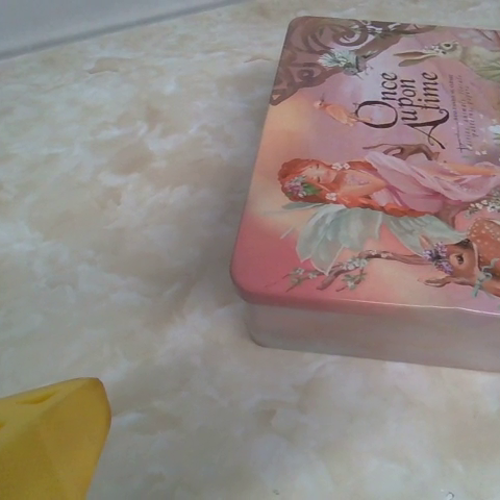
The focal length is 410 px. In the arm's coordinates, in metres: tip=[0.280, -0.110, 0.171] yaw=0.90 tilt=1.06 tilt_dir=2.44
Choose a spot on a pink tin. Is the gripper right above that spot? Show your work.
Pink tin: at (409, 233)
Spot straight below the gripper: (298, 479)
Offset right in the image ≈ 0.052 m
Offset up in the image ≈ 0.103 m
Image right, in the arm's axes = (cos(yaw), sin(yaw)) = (cos(0.90), sin(0.90)) = (0.622, 0.783)
Image up, in the arm's axes = (-sin(yaw), cos(yaw)) = (-0.783, 0.622)
Move = offset right × image right + offset up × image up = 0.052 × (0.622, 0.783) + 0.103 × (-0.783, 0.622) = (-0.048, 0.105) m
Goal = tip + move = (0.280, -0.110) + (-0.048, 0.105) = (0.232, -0.005) m
Length of the move = √((-0.048)² + 0.105²) = 0.115 m
Lined up (within 0.02 m)? 0.115 ≥ 0.02, so no
